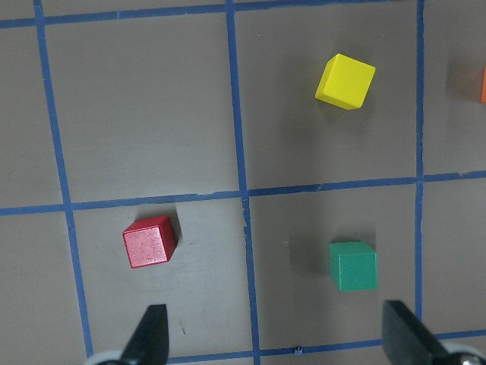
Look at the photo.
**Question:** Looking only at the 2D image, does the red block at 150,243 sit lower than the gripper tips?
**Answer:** no

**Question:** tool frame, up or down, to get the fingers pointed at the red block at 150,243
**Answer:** down

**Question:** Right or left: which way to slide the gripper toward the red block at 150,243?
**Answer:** left

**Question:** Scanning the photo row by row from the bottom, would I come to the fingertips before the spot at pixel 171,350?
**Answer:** no

